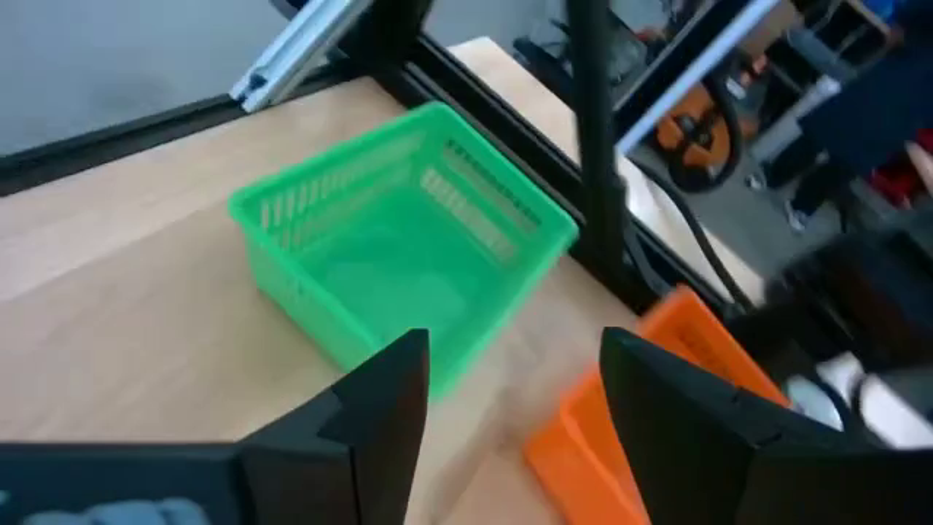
**from the fingertips, is the green basket at pixel (406, 234) under 400 millimeters away
Answer in JSON.**
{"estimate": true}

**Does the extended centerline of the gripper come within 50 millimeters of the orange basket at pixel (575, 454)? Answer in JSON.**
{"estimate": false}

**would 100 millimeters of forward travel leave the gripper short of the orange basket at pixel (575, 454)
Answer in JSON.**
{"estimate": false}

